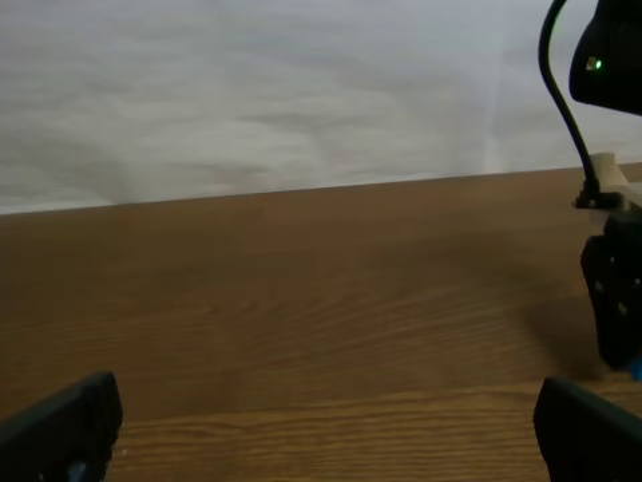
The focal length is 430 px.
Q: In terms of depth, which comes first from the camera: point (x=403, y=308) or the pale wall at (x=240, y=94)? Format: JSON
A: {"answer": "point (x=403, y=308)"}
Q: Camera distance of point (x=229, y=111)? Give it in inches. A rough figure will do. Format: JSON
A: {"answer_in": 22}
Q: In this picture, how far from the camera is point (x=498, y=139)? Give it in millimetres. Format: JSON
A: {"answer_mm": 623}
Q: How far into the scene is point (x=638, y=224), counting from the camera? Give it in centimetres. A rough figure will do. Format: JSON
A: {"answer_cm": 26}
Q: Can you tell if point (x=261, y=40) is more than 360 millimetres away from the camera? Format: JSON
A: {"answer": true}
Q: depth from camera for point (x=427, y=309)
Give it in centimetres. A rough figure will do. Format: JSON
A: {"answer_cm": 39}
